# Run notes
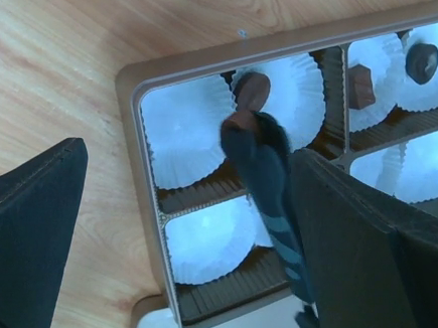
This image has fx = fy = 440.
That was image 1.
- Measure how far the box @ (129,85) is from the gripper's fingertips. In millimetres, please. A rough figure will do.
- About 136 millimeters
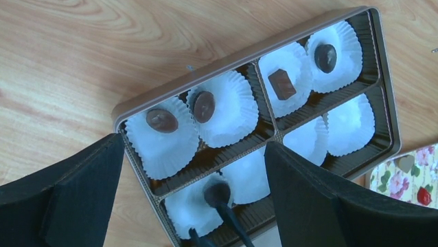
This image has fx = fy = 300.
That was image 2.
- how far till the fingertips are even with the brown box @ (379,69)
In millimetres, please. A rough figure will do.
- About 189 millimeters
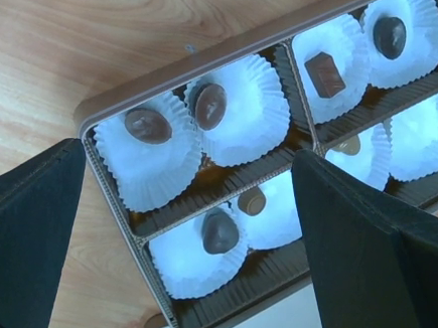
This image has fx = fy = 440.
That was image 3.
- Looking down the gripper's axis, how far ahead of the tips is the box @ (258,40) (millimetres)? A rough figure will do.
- About 146 millimeters
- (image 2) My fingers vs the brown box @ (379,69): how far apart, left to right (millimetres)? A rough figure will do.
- Right: 224 millimeters
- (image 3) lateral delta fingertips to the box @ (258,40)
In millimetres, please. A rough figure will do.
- Right: 46 millimeters
